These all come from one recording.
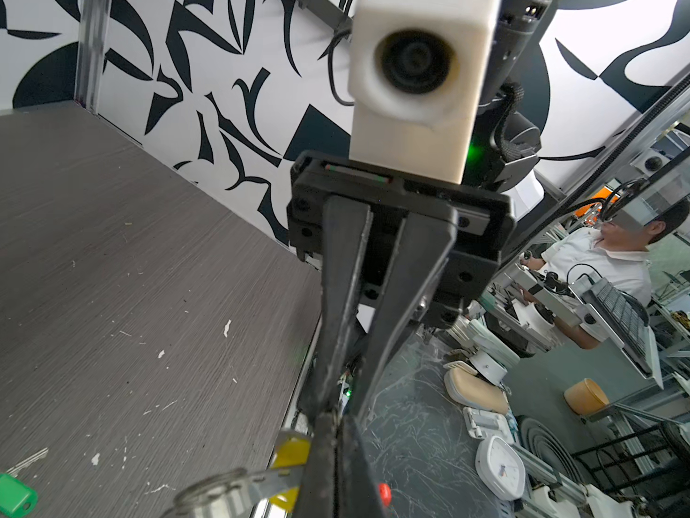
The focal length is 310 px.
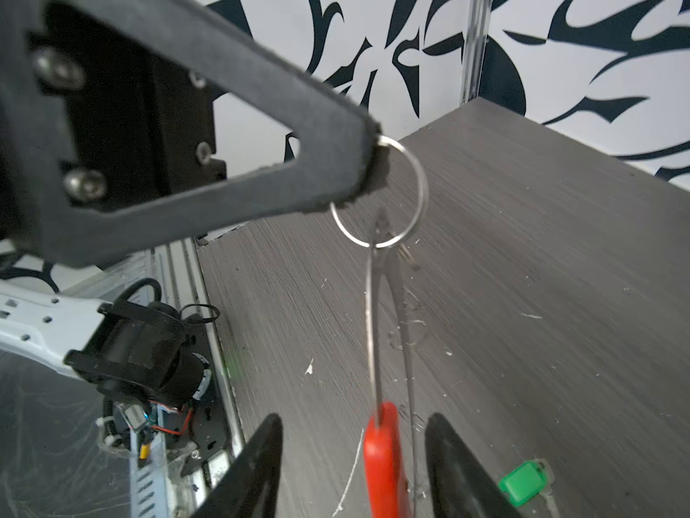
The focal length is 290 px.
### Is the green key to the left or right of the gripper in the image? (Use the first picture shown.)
left

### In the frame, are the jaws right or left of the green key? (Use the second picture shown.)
left

